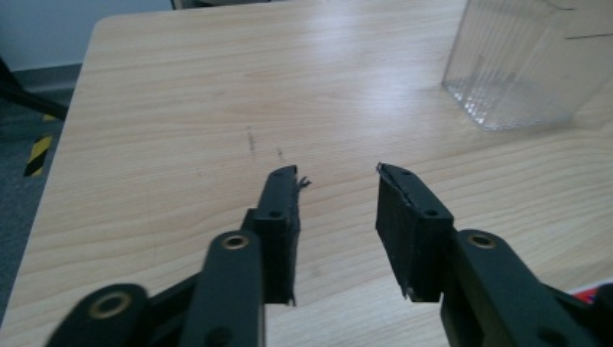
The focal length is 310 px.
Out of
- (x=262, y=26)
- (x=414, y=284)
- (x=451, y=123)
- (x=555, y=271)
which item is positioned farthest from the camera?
(x=262, y=26)

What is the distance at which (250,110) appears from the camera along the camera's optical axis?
11.40 inches

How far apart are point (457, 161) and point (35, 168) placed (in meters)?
1.317

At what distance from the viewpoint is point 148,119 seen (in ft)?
0.910

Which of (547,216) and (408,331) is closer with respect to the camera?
(408,331)

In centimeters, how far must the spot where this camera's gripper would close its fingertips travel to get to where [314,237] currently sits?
9.7

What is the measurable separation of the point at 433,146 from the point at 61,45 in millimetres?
1595

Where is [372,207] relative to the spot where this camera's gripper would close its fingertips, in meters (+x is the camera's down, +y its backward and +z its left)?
(0.016, -0.108, -0.037)

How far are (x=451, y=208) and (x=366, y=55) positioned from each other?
215mm

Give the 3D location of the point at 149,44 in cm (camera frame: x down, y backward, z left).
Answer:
(-15.2, -36.6, 18.4)

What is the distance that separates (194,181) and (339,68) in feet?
0.657

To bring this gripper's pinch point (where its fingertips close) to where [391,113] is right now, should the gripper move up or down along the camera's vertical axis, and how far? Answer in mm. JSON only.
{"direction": "up", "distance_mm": 64}

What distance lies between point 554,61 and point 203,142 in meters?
0.277

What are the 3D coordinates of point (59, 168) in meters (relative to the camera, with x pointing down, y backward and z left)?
(-0.004, -0.237, 0.188)

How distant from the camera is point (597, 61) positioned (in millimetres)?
239

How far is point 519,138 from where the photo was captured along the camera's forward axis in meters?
0.275

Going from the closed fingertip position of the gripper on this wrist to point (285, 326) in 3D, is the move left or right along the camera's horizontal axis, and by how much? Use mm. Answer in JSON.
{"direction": "left", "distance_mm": 21}

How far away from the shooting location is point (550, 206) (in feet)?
0.745

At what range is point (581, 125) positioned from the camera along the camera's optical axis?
0.289 m

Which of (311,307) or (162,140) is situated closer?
(311,307)

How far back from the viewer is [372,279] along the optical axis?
18.6 cm

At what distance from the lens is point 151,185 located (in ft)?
0.751

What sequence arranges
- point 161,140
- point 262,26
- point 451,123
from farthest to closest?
point 262,26 → point 451,123 → point 161,140

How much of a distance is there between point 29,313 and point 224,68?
258 millimetres

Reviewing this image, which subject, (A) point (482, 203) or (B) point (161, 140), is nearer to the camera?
(A) point (482, 203)

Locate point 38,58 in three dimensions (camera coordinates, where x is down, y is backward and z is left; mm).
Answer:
(-477, -1290, 1112)

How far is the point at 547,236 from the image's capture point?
0.688 feet
